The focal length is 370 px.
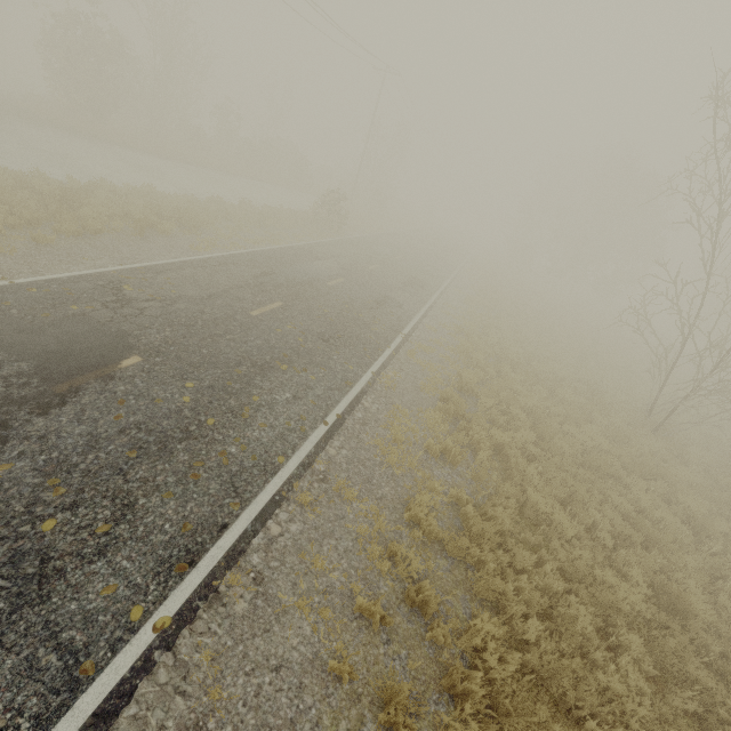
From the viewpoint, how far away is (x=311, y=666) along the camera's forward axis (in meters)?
4.16

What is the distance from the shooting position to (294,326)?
1047 centimetres

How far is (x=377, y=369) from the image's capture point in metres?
10.4

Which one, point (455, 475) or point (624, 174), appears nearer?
point (455, 475)

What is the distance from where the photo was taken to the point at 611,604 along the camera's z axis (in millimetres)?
6297

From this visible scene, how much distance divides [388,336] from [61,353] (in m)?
8.77

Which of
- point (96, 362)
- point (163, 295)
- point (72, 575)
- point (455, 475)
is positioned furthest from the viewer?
point (163, 295)

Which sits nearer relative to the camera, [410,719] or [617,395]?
[410,719]

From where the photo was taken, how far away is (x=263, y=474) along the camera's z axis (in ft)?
19.4

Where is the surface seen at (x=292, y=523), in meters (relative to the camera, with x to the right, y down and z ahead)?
(-1.10, 2.40, 5.54)

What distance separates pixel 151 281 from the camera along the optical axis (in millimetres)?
9773

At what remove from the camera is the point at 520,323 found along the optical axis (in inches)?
842

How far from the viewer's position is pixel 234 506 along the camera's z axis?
5246 millimetres

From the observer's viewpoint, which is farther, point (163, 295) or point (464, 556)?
point (163, 295)

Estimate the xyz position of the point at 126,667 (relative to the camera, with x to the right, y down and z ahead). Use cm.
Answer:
(-229, 289, 350)

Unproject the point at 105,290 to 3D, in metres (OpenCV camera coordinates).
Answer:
(-6.13, -1.77, 8.62)

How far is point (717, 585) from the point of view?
25.7 ft

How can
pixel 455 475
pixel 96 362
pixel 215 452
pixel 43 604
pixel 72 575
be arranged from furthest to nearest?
pixel 455 475, pixel 96 362, pixel 215 452, pixel 72 575, pixel 43 604

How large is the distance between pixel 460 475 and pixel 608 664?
142 inches
